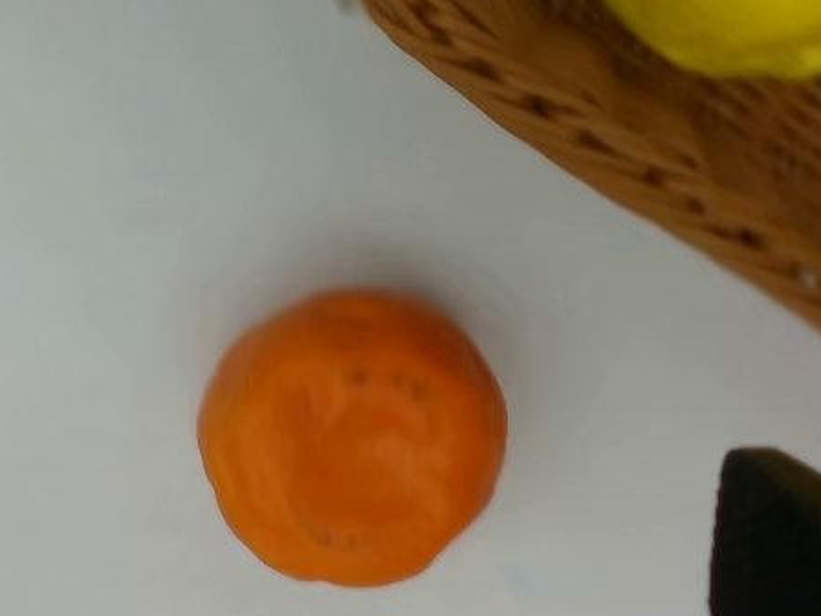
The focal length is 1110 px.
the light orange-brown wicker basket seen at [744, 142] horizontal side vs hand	right
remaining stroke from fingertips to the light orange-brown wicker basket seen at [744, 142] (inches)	6.7
